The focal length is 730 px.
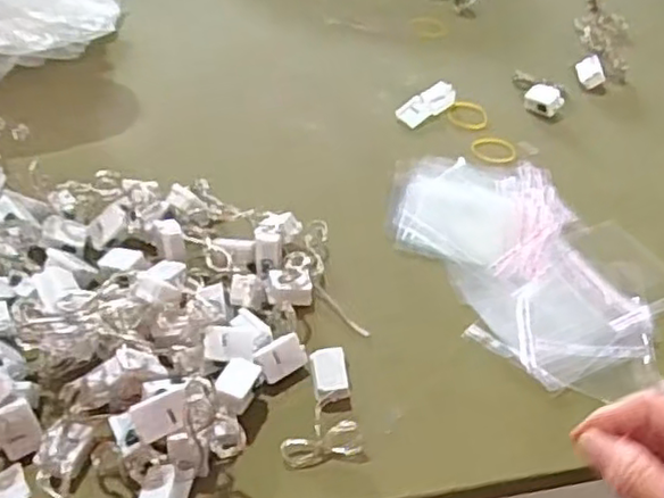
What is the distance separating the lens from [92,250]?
48.2 cm

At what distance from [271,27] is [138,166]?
0.22m

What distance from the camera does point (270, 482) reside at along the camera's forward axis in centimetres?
35.7

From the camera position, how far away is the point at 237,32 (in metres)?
0.70

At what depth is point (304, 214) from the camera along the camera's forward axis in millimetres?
517

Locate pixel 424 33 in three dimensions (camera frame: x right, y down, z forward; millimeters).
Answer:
(90, -196, 714)

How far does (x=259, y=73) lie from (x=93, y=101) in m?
0.14

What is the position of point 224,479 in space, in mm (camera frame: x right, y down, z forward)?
(-53, 117, 361)

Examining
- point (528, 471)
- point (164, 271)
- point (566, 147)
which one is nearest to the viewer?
point (528, 471)

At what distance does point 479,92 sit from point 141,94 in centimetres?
27.8

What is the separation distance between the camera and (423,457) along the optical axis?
0.37 meters

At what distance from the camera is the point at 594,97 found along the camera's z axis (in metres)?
0.64

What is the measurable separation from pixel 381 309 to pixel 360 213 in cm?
9.2

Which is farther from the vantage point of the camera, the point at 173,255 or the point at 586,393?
the point at 173,255

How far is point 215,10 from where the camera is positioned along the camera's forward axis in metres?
0.73

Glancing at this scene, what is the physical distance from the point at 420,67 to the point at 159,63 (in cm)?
22.3

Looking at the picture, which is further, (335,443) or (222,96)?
(222,96)

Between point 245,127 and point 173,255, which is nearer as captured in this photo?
point 173,255

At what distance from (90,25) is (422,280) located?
11.95 inches

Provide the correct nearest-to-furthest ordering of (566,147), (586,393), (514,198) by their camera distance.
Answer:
(586,393) → (514,198) → (566,147)

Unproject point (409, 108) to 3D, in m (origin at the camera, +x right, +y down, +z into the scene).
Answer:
(0.065, -0.110, 0.611)

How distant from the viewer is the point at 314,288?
45.7 cm

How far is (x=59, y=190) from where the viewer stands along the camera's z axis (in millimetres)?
485
